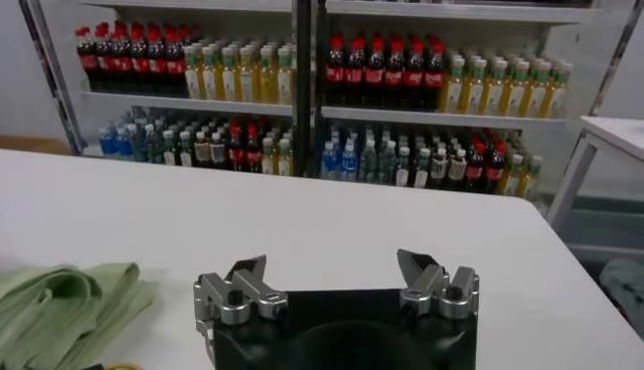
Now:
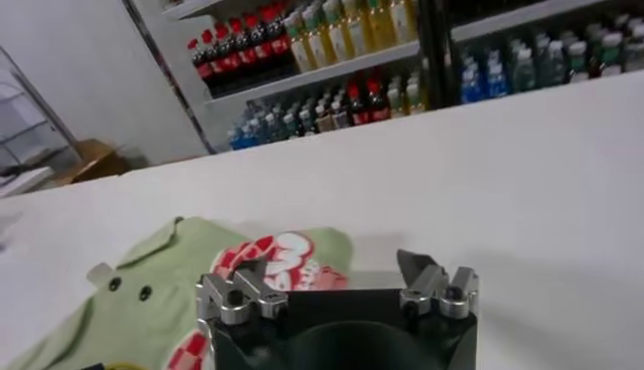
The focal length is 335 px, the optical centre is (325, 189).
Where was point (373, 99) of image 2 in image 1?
[250, 141]
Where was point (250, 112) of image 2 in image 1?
[131, 115]
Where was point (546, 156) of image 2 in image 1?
[291, 227]
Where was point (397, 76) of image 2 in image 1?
[277, 128]
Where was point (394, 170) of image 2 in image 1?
[197, 212]
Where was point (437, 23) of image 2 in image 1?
[309, 98]
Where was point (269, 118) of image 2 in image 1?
[148, 128]
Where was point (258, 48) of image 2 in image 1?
[152, 62]
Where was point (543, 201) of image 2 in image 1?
[268, 256]
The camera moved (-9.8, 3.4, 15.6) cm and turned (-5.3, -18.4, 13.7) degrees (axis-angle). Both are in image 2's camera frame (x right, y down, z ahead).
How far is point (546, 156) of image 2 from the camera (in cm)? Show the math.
In image 1: (291, 227)
Lens distortion: small
Corrected for the turn = (291, 227) rotated by (5.3, 18.4, -13.7) degrees = (405, 190)
Parallax in x = 405 - 546 = -141 px
Pixels from centre = 405 - 325 = 80 px
Depth = (focal length * move right - pixels from centre * move ahead) / parallax = (335 * (-9.8) - 80 * 15.6) / (-141) = (-3283 - 1248) / (-141) = -4531 / (-141) = 32.1 cm
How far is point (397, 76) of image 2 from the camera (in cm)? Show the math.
In image 1: (277, 128)
Lens distortion: small
Corrected for the turn = (277, 128) rotated by (5.3, 18.4, -13.7) degrees = (367, 96)
Parallax in x = 367 - 397 = -30 px
Pixels from centre = 367 - 325 = 42 px
Depth = (focal length * move right - pixels from centre * move ahead) / parallax = (335 * (-9.8) - 42 * 15.6) / (-30) = (-3283 - 655.2) / (-30) = -3938.2 / (-30) = 131.3 cm
